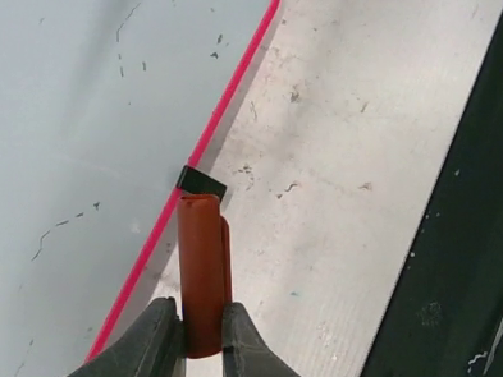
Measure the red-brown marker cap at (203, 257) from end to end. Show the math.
Actual size ≈ 4.1 cm
Edge pixels: (201, 195), (207, 357)
Size in the image = sqrt((207 - 201)^2 + (357 - 195)^2) = 162 px
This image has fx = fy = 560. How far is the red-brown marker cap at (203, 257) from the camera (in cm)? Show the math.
Distance from the camera = focal length * actual size / size in the image = 560 * 4.1 / 162 = 14.2 cm
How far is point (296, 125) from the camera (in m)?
0.335
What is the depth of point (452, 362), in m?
0.311
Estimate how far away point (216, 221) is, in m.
0.140
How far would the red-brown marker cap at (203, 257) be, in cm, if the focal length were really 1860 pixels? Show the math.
Distance from the camera = focal length * actual size / size in the image = 1860 * 4.1 / 162 = 47.1 cm
